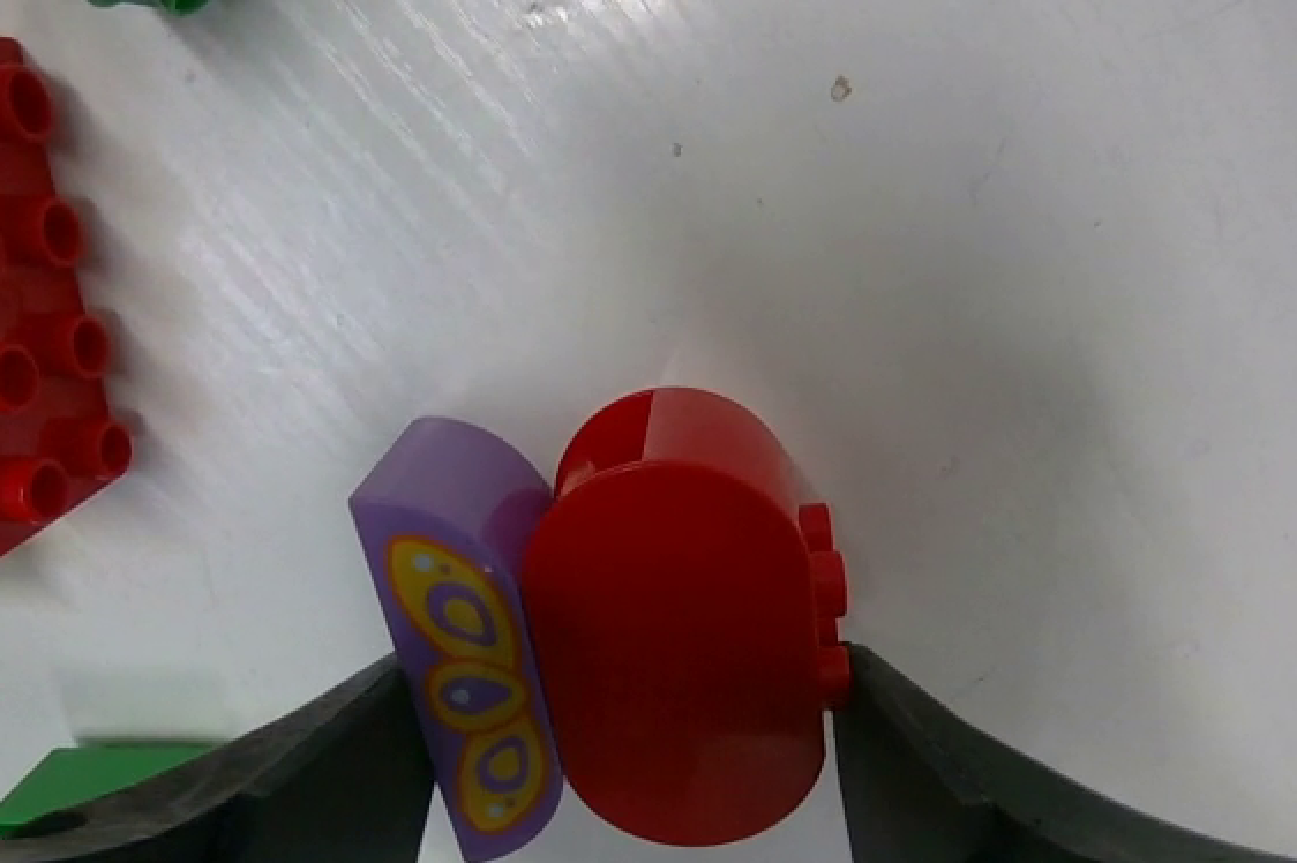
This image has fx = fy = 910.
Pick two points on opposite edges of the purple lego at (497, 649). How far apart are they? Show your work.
True size ≈ 6.3 cm
Edge pixels: (424, 418), (550, 816)
Apparent size = √((550 - 424)² + (816 - 418)²) = 417 px
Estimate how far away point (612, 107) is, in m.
0.120
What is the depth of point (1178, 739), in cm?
16.3
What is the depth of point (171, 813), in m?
0.077
